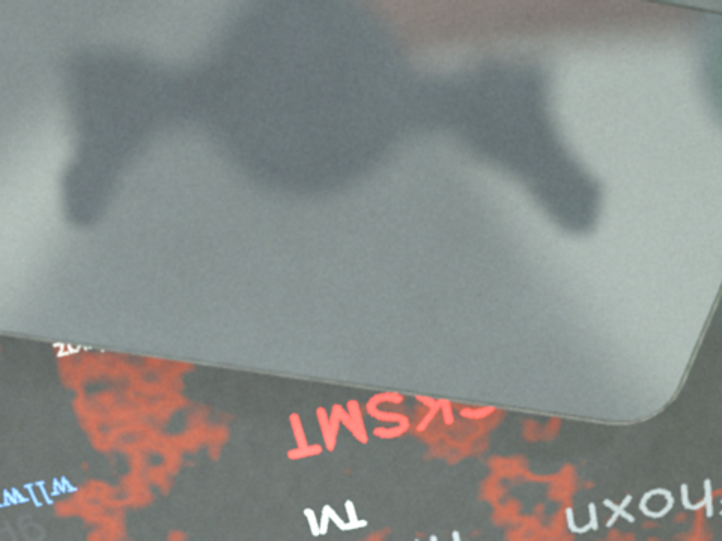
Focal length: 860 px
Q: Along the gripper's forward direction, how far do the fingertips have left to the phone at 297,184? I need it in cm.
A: around 5.1 cm
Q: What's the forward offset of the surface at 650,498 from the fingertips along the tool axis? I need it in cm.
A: around 5.8 cm
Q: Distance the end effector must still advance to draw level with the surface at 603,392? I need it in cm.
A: around 5.1 cm
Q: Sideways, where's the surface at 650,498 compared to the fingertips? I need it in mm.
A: right: 62 mm
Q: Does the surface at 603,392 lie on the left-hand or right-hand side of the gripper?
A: right
